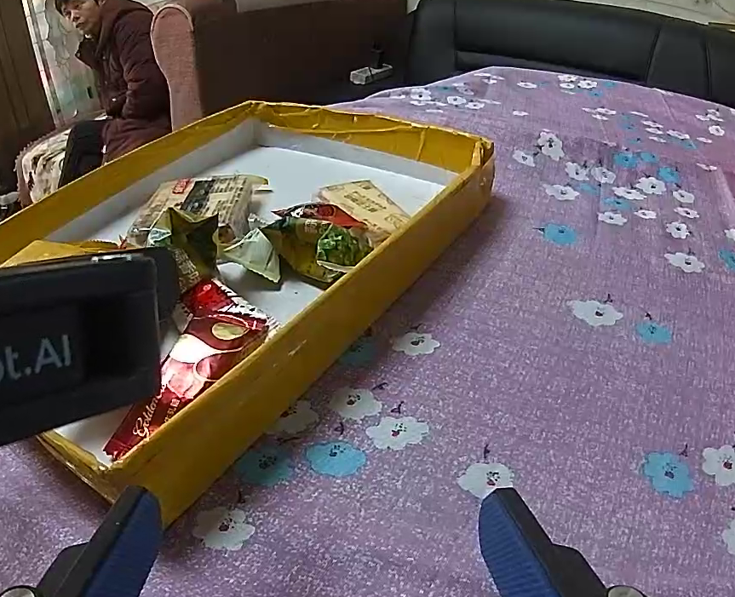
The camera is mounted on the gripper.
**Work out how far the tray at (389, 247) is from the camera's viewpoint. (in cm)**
23 cm

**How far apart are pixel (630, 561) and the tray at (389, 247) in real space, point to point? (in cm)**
16 cm

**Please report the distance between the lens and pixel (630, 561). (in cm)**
14 cm

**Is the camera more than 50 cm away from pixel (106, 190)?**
nope

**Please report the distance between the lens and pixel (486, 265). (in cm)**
29 cm

